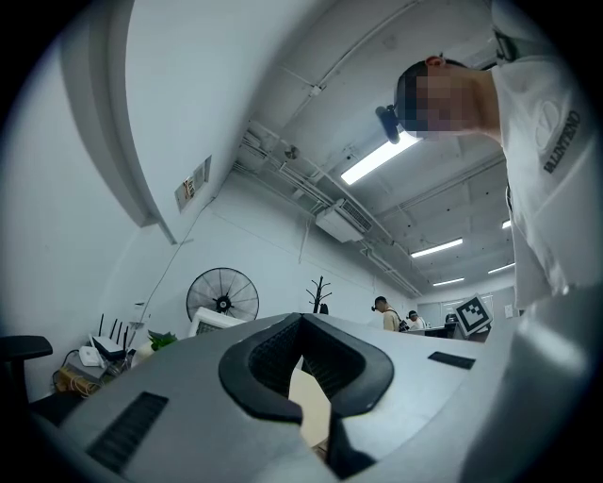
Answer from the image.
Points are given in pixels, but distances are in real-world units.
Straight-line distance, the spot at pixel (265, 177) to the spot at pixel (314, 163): one hundred two centimetres.
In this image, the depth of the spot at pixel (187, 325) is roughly one hundred twenty-nine centimetres.
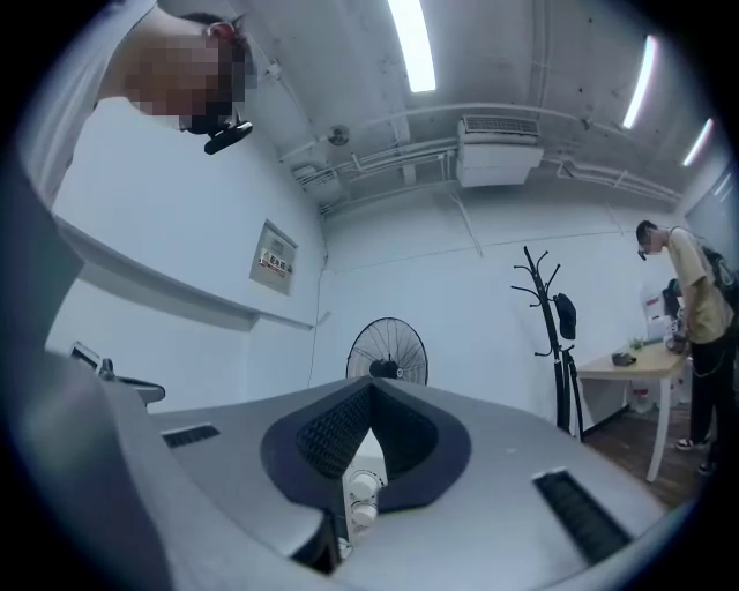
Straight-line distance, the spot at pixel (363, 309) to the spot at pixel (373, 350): sixty centimetres.
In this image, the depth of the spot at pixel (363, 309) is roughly one hundred seventy-seven centimetres.
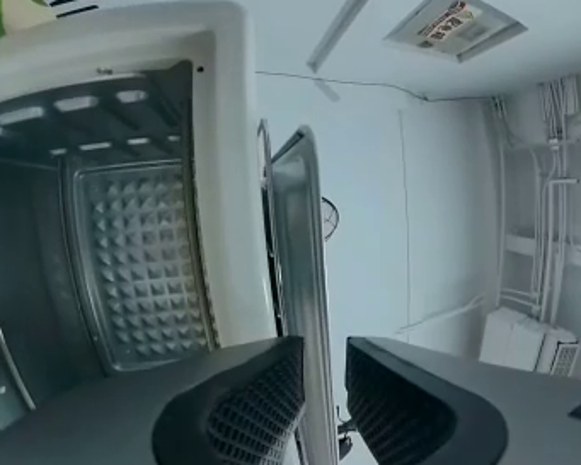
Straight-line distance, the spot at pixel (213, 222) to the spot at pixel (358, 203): one hundred fifty-six centimetres.
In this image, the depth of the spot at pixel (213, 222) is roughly eleven centimetres.
